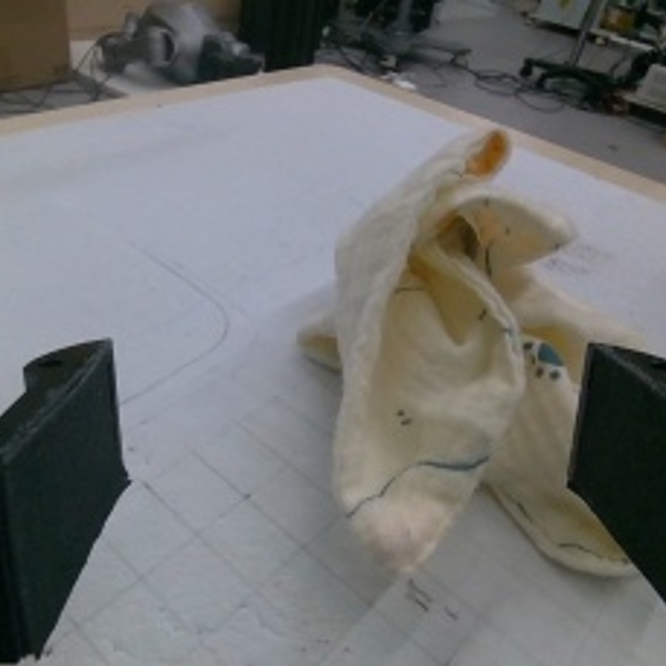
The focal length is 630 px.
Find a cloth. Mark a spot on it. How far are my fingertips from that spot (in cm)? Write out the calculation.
Where the fingertips would meet: at (339, 390), depth ≈ 11.4 cm
Cloth: at (440, 379), depth ≈ 18.3 cm
Ahead = object depth - fingertip depth = 18.3 - 11.4 = 6.9 cm
Right of the fingertips ≈ 3.5 cm
Down from the fingertips ≈ 0.1 cm
Total distance = √(ahead² + right² + down²) = √(6.9² + 3.5² + 0.1²) = 7.7 cm
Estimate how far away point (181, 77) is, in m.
2.38
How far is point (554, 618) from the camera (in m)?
0.17
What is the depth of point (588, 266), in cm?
34.5
